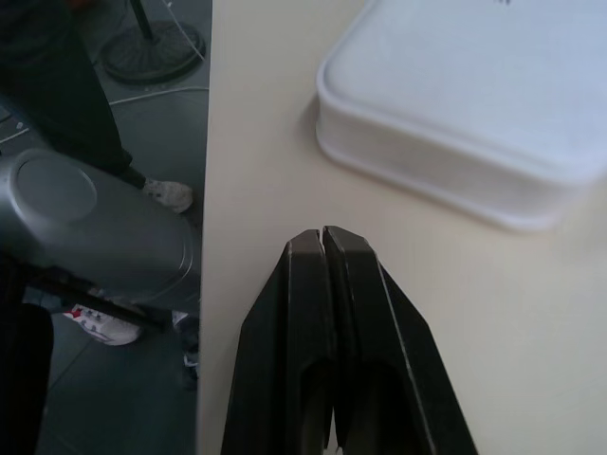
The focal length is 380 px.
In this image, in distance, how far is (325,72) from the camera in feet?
0.463

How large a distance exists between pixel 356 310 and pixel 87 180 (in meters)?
0.281

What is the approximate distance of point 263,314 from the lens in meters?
0.066

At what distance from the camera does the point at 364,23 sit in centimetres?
15.6

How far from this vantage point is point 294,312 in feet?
0.199

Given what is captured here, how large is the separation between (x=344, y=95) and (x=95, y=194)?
0.225 m

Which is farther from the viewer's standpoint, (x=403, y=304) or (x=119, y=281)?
(x=119, y=281)

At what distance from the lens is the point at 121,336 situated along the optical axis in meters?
0.782

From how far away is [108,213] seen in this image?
0.925 ft

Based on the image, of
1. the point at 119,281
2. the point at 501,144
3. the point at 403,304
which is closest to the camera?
the point at 403,304

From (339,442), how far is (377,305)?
26 millimetres

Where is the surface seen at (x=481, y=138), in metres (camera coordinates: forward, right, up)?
(0.118, 0.058, 0.028)

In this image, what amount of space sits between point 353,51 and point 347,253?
103 mm

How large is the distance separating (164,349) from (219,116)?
762mm

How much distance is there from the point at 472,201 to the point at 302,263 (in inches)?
3.36

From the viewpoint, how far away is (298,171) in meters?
0.147

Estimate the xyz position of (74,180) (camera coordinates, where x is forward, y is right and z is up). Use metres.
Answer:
(0.273, -0.165, 0.035)

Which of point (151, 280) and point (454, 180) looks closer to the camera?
point (454, 180)

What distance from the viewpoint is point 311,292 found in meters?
0.065

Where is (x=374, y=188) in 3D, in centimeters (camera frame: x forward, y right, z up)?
(14.2, 2.9, 1.5)

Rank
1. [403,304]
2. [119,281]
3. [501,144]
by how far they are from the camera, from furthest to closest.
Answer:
[119,281]
[501,144]
[403,304]

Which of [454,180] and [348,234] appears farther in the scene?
[454,180]

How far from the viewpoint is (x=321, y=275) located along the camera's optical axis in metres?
0.069
